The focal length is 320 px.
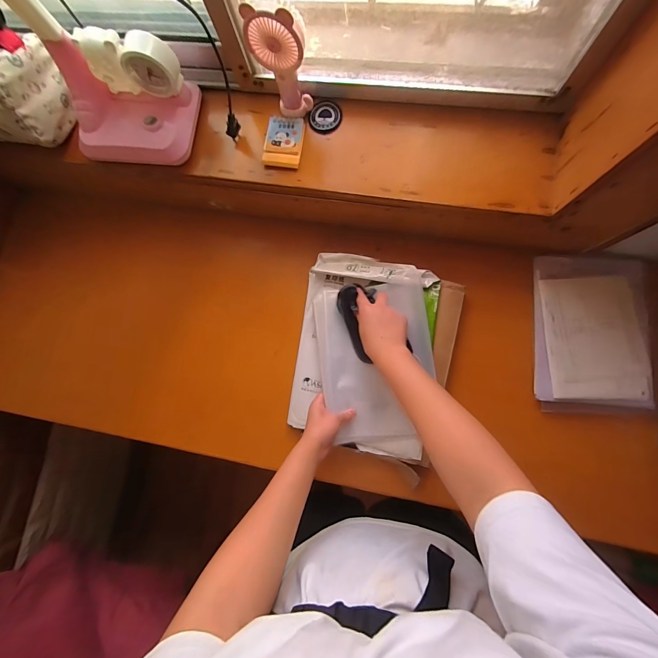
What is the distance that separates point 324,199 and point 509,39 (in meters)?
0.471

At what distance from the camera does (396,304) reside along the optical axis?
1.950ft

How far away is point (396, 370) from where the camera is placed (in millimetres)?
457

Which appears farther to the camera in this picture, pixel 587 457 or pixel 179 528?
pixel 179 528

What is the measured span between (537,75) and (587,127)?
4.87 inches

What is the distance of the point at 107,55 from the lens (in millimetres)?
484

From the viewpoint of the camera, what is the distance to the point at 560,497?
56.3 centimetres

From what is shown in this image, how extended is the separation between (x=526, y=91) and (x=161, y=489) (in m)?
1.632

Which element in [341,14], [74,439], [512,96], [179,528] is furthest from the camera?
[179,528]

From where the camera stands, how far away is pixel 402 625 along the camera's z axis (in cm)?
25.1

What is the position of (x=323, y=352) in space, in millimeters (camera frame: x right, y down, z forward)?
(-11, 43, 594)

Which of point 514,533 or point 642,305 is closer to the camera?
point 514,533

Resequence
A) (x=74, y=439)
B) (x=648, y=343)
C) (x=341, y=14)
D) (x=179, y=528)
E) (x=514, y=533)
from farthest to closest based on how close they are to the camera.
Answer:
(x=179, y=528) > (x=74, y=439) > (x=648, y=343) > (x=341, y=14) > (x=514, y=533)

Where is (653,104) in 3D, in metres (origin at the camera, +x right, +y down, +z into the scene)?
(0.337, -0.233, 0.338)

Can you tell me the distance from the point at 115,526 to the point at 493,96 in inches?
65.76

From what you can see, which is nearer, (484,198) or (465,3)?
(484,198)

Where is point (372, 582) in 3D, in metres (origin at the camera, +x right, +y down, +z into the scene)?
(0.049, 0.286, 0.367)

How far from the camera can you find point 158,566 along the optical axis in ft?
3.956

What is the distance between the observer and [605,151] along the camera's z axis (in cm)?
39.9

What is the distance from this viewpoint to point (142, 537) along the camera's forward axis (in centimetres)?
123.7

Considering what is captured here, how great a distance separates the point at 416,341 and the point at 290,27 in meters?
0.481

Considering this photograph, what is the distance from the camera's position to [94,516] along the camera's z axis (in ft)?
3.692

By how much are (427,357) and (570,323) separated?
26.6 cm
